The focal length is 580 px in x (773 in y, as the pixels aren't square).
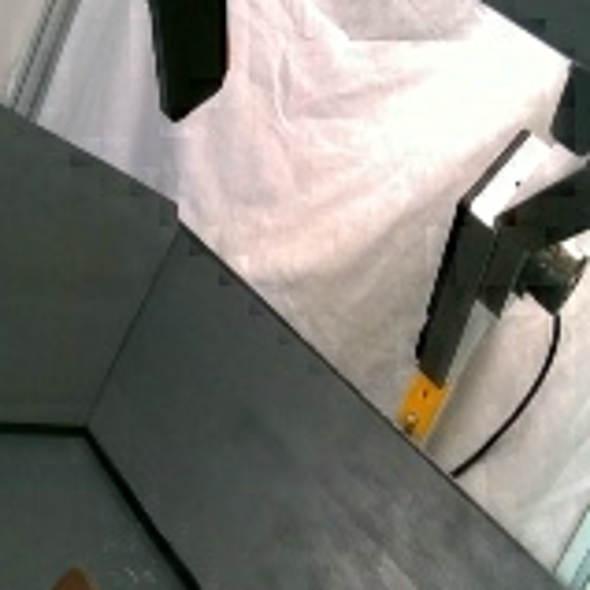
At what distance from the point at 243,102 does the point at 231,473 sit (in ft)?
1.35

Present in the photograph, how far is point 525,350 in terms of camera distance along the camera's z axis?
0.58 meters

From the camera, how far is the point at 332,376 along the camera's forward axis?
0.55 meters

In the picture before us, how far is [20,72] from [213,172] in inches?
18.29

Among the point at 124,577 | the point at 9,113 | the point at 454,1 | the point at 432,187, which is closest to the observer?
the point at 124,577

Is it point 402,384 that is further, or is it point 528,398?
point 402,384

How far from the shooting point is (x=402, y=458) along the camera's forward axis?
0.51 meters

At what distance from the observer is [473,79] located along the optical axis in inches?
25.15

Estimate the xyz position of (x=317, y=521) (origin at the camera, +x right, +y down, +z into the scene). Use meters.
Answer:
(0.018, 0.137, 0.467)

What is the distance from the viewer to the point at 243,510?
1.542 feet

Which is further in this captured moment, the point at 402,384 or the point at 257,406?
the point at 402,384

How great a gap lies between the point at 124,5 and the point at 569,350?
2.504 feet

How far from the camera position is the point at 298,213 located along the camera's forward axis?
69.5 cm

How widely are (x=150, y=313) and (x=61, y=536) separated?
225mm

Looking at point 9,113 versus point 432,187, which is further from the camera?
point 432,187

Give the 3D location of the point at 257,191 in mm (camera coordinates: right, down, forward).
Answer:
(-47, -97, 727)

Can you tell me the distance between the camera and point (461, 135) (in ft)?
2.05

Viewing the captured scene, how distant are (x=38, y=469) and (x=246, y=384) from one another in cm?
19.0

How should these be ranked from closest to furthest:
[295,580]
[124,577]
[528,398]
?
[124,577], [295,580], [528,398]

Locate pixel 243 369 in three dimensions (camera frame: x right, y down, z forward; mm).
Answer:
(-50, 53, 554)

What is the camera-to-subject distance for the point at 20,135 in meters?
0.49

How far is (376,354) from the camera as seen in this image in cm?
63.7

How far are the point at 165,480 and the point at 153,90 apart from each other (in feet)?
1.76
